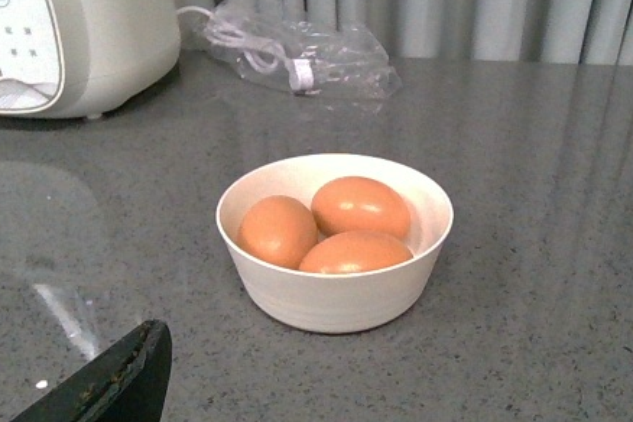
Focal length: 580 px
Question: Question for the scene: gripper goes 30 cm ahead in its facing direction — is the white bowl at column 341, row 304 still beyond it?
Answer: nope

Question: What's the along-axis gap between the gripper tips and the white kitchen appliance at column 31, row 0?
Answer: around 36.5 cm

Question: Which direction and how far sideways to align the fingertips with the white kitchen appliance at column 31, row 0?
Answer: 24.3 cm to the left

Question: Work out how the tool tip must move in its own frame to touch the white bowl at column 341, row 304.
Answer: 1.1 cm to the left, then 9.6 cm down, then 12.6 cm forward

